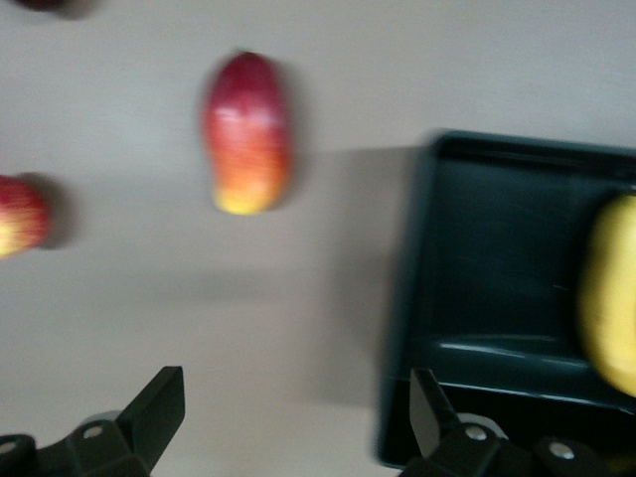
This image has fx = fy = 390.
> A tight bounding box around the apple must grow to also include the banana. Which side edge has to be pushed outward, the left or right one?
right
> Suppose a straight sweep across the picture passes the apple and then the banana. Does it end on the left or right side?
right
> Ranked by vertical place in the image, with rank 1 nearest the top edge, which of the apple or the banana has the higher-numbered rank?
the banana
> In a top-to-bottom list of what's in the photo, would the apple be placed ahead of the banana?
yes
